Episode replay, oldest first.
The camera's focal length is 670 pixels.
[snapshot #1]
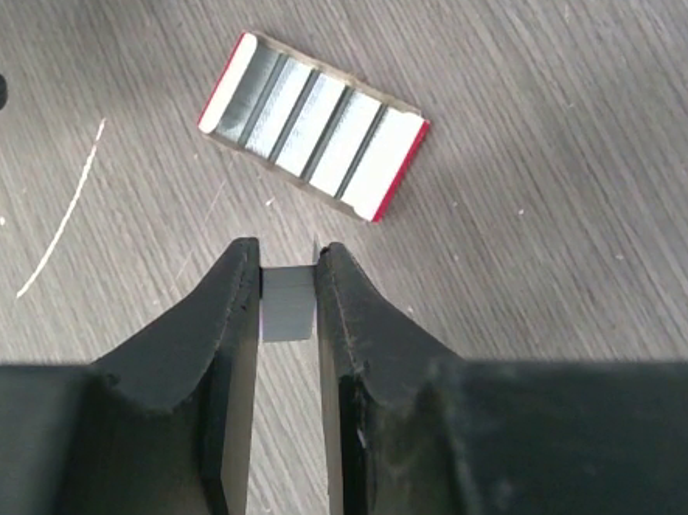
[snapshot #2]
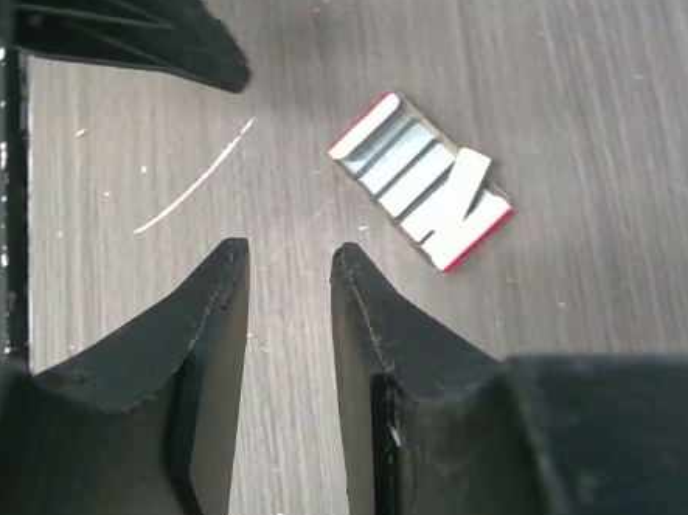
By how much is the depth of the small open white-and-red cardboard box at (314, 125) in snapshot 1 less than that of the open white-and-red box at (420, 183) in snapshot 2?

52 millimetres.

